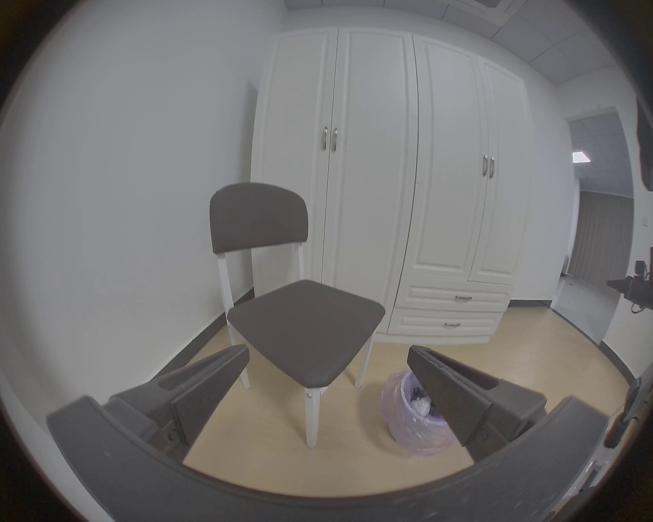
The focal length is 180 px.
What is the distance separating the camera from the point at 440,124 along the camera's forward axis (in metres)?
0.597

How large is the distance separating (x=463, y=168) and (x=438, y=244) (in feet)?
1.293

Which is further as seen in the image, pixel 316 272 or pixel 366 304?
pixel 316 272

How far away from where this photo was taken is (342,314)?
0.505 m

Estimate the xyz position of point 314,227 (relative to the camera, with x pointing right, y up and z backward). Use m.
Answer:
(-0.056, 0.165, -0.835)

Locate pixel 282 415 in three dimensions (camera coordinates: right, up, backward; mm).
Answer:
(-169, -593, -534)

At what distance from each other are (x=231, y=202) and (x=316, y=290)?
0.415 metres

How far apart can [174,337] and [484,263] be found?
5.271 ft

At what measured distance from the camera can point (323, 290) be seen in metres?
0.652

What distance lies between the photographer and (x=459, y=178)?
66.2cm

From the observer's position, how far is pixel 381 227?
78.9cm

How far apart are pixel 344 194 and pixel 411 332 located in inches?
33.35

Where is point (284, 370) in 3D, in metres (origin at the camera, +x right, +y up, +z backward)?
(-0.085, -0.224, -0.321)

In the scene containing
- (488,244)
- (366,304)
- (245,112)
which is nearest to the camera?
(366,304)

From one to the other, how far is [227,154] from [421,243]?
116.8 centimetres

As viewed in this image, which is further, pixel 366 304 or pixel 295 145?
pixel 295 145

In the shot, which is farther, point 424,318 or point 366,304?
point 424,318

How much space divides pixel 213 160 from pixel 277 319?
885mm

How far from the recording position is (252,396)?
59.7 centimetres

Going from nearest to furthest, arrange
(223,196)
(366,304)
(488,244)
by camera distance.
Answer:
(223,196)
(366,304)
(488,244)

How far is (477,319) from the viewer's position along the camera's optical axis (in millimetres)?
844

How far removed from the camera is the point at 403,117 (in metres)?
0.620

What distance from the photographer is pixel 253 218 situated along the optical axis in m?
0.509
